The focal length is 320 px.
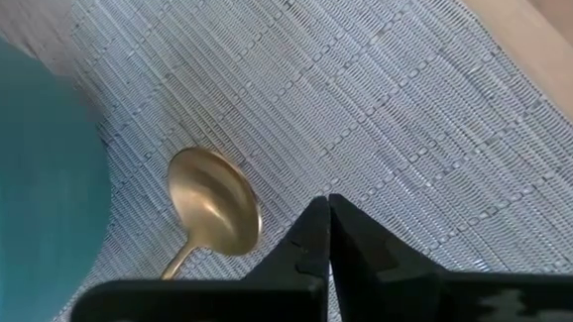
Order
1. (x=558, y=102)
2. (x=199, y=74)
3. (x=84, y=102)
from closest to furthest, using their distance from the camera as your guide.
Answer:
(x=558, y=102) → (x=199, y=74) → (x=84, y=102)

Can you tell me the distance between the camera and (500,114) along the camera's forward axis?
115mm

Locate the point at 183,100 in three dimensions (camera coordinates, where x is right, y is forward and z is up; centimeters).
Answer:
(-4.8, 15.2, 2.8)

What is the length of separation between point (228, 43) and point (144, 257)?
0.115 meters

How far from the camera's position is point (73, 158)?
125 millimetres

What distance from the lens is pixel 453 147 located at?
0.121m

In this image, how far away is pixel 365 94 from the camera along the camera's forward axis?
5.04 inches

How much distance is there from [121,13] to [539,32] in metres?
0.177

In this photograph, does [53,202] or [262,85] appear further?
[262,85]

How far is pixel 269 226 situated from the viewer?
145mm

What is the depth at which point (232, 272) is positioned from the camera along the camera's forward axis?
150 millimetres

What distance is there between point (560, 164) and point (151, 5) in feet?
0.596

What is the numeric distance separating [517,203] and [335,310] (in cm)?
8.1

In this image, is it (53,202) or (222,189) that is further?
(222,189)

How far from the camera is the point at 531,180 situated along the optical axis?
11.4 cm

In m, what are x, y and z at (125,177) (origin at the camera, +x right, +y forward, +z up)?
(-0.082, 0.165, -0.009)

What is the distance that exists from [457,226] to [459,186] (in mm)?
15

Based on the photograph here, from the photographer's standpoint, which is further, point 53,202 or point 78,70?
point 78,70

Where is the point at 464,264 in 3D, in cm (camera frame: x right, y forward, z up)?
(6.9, 12.3, -4.0)

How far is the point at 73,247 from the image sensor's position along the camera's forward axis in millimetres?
122

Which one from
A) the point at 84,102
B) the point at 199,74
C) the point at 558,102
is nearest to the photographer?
the point at 558,102

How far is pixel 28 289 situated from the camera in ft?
0.336

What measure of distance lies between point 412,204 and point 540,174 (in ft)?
0.148
